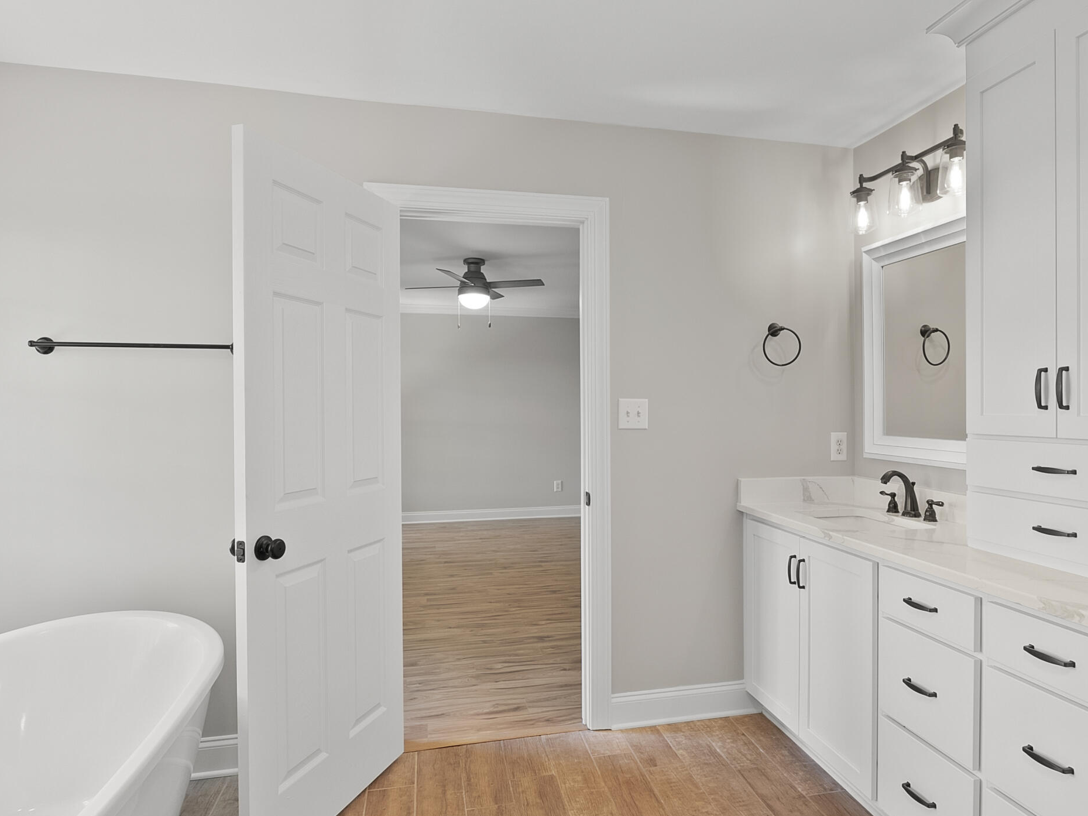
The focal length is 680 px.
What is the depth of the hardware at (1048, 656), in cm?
145.6
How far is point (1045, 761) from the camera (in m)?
1.450
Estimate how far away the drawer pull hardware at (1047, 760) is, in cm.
145.8
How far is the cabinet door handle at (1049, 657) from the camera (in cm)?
145.6
